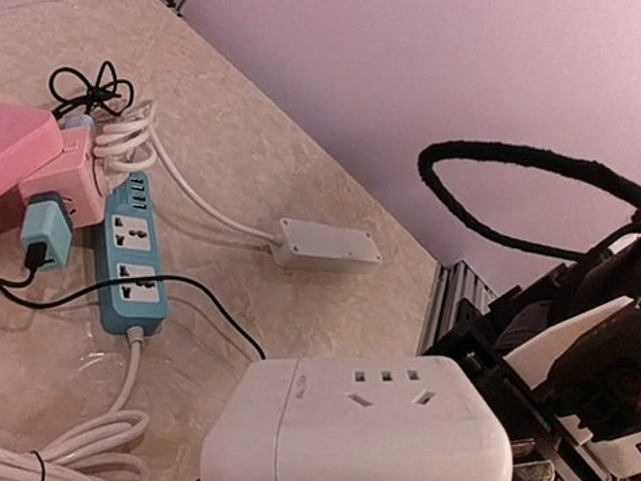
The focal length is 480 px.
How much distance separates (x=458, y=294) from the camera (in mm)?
782

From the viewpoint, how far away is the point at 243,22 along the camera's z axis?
0.796 metres

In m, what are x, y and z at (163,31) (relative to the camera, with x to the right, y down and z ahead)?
(-0.249, -0.329, 0.673)

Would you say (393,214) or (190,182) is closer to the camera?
(190,182)

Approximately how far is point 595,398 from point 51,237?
329mm

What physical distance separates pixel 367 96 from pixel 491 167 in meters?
0.243

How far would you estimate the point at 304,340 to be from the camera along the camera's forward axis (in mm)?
486

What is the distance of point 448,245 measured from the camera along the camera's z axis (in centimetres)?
86.5

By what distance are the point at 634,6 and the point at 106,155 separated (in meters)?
0.742

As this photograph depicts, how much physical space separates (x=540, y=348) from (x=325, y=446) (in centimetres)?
11.7

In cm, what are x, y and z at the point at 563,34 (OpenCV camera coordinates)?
(37.1, -32.6, 62.4)

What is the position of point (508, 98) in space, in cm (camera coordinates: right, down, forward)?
(30.0, -23.2, 70.3)

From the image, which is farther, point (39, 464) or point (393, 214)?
point (393, 214)

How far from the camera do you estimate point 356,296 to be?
59.2 cm

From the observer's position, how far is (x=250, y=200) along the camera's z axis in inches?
22.39

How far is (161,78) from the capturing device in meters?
0.599

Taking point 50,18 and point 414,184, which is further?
point 414,184

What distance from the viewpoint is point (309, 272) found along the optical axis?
1.842ft

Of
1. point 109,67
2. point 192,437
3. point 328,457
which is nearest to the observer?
point 328,457

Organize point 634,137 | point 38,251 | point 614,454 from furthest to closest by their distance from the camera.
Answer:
point 614,454
point 634,137
point 38,251

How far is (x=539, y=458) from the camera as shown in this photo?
152mm

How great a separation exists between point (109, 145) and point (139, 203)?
7.8 centimetres

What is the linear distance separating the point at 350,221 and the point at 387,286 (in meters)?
0.113
